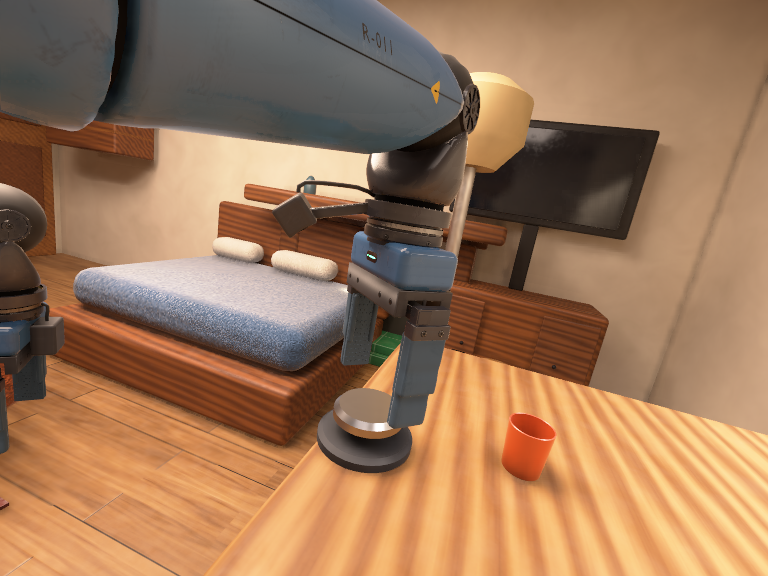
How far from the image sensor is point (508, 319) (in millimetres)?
2236

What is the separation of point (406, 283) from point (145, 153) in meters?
4.007

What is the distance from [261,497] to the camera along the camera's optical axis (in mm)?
1339

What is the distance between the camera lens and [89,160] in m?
3.767

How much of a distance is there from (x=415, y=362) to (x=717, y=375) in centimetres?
241.1

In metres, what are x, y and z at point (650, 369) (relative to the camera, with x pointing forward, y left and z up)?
(2.461, -1.859, -0.569)

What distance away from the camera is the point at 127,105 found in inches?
3.92

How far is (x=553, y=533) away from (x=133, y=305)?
2.123m

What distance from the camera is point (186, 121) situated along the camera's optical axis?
0.385ft

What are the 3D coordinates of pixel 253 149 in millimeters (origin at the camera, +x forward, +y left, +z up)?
(3138, 1161, 1232)

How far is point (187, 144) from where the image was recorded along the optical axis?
3346 millimetres

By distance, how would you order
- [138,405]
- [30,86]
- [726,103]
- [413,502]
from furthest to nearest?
[726,103]
[138,405]
[413,502]
[30,86]

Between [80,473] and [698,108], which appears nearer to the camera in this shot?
[80,473]

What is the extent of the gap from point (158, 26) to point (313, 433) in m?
1.860

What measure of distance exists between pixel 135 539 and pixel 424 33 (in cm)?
319.1

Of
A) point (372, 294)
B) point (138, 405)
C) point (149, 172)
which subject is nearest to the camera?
point (372, 294)

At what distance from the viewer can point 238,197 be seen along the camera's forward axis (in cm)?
326.8

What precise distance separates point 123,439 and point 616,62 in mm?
3398

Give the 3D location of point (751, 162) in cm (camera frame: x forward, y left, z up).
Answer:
(199.2, -207.6, 70.9)

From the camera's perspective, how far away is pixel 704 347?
6.632 ft

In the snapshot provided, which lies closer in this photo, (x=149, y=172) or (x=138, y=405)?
(x=138, y=405)

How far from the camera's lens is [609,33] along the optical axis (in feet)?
7.298

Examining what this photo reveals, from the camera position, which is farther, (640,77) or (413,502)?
(640,77)
